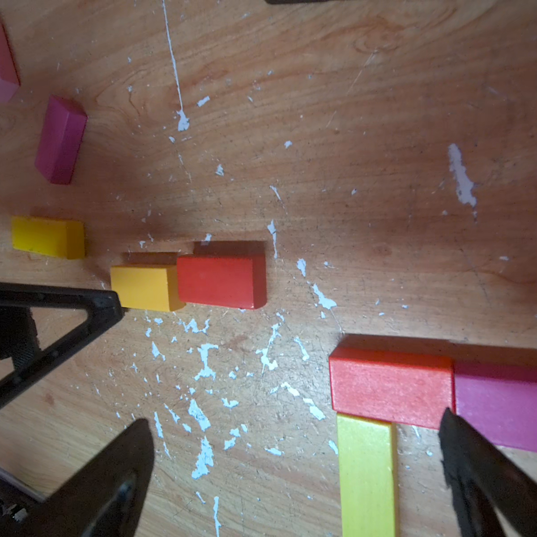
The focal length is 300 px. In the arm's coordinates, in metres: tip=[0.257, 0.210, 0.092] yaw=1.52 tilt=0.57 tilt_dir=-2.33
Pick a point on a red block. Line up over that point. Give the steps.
Red block: pixel (388, 386)
Spot straight below the gripper: (357, 356)
Gap right in the picture ≈ 0.017 m
Gap up in the picture ≈ -0.011 m
Picture right, in the arm's axes = (cos(yaw), sin(yaw)) = (cos(1.52), sin(1.52)) = (0.051, 0.999)
Picture up, in the arm's axes = (-sin(yaw), cos(yaw)) = (-0.999, 0.051)
Move = gap right × picture right + gap up × picture up = 0.017 × (0.051, 0.999) + (-0.011) × (-0.999, 0.051) = (0.012, 0.016) m
New position = tip + move = (0.257, 0.210) + (0.012, 0.016) = (0.269, 0.226) m
Length of the move = √(0.012² + 0.016²) = 0.02000 m
Lined up before the move (within 0.02 m)? 0.02000 ≥ 0.02, so no
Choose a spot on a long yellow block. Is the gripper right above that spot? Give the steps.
Long yellow block: pixel (367, 437)
Spot straight below the gripper: (357, 356)
Gap right in the picture ≈ 0.007 m
Gap up in the picture ≈ -0.040 m
Picture right, in the arm's axes = (cos(yaw), sin(yaw)) = (cos(1.52), sin(1.52)) = (0.051, 0.999)
Picture up, in the arm's axes = (-sin(yaw), cos(yaw)) = (-0.999, 0.051)
Move = gap right × picture right + gap up × picture up = 0.007 × (0.051, 0.999) + (-0.040) × (-0.999, 0.051) = (0.040, 0.005) m
New position = tip + move = (0.257, 0.210) + (0.040, 0.005) = (0.297, 0.215) m
Length of the move = √(0.040² + 0.005²) = 0.040 m
Lined up (within 0.02 m)? 0.040 ≥ 0.02, so no
